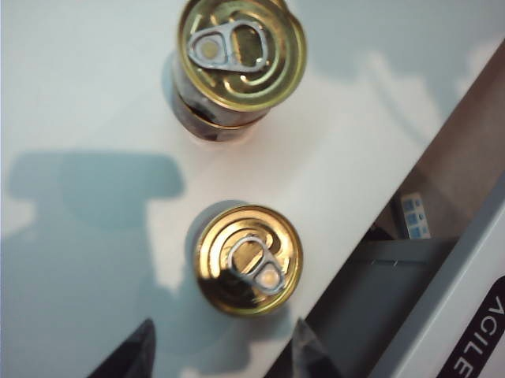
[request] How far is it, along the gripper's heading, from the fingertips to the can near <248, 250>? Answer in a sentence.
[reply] Measured along the approach axis, the fingertips are short of the can near <248, 250> by 3.0 in.
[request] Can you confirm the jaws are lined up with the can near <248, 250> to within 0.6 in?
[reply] no
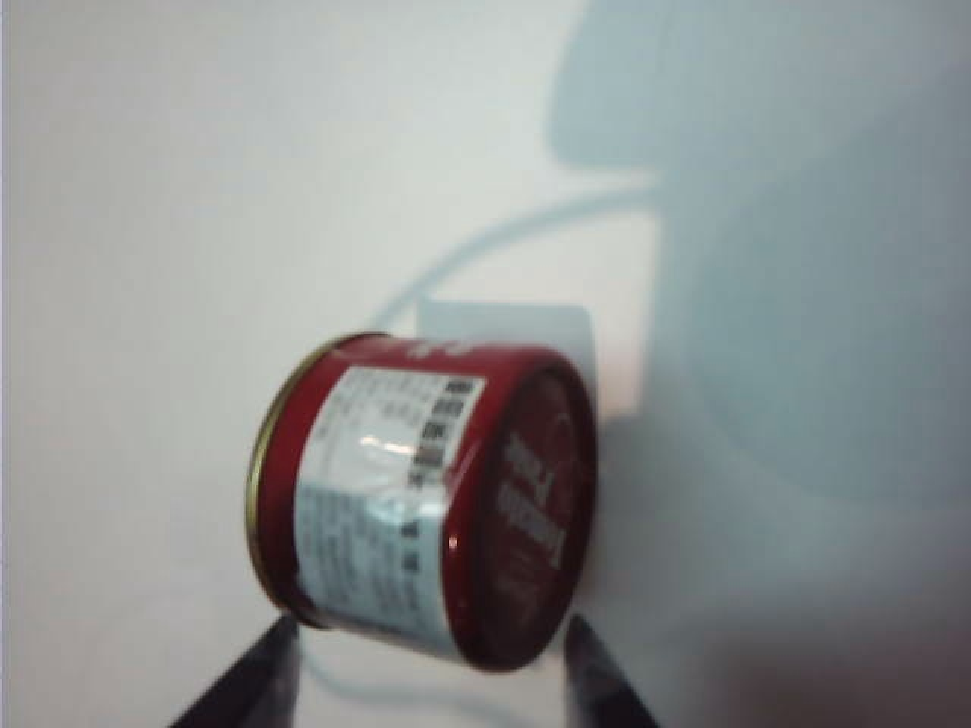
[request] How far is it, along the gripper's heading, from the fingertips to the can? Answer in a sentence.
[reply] Measured along the approach axis, the fingertips are short of the can by 0.3 in.
